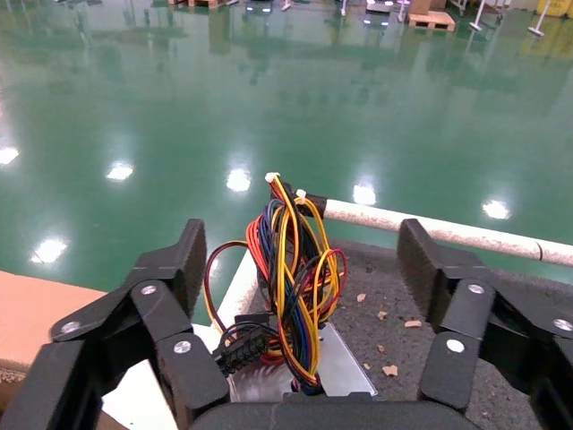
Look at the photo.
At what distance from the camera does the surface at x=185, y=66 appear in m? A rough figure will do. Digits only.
3.9
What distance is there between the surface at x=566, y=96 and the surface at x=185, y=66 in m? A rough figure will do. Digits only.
4.1
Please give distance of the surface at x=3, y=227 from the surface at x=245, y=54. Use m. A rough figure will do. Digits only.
3.4
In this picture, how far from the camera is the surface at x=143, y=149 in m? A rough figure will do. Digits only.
2.5
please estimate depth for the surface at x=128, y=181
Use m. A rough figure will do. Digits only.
2.2
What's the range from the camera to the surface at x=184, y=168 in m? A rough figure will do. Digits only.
2.3
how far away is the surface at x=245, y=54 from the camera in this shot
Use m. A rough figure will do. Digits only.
4.5
